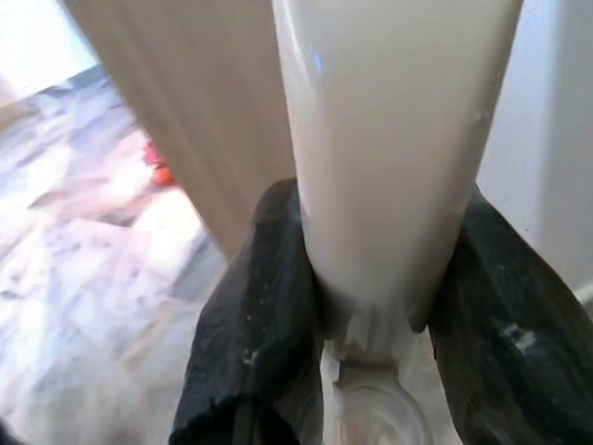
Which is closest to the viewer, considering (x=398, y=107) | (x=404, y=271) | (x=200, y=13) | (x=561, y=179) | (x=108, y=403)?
(x=404, y=271)

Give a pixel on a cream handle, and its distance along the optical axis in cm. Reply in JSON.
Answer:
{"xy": [396, 113], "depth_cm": 8.4}

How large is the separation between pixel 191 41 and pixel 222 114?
141mm

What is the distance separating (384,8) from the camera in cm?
7.5

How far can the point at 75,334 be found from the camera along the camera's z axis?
1.26 metres

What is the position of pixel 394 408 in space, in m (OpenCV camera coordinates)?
(0.017, 0.032, 0.077)

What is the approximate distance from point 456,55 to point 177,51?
2.589 feet

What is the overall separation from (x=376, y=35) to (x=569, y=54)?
15.51 inches

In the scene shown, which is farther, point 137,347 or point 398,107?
point 137,347

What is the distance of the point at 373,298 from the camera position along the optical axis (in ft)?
0.22

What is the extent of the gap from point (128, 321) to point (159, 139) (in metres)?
0.59

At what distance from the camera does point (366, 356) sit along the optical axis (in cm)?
7.7

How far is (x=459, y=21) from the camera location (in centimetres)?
7.6

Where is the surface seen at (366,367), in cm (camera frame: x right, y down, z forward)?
(1.2, 2.5, 7.8)

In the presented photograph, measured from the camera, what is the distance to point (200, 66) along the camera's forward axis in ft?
2.65

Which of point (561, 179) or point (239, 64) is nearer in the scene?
point (561, 179)

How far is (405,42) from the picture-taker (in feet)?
0.26

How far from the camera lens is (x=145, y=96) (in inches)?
31.92
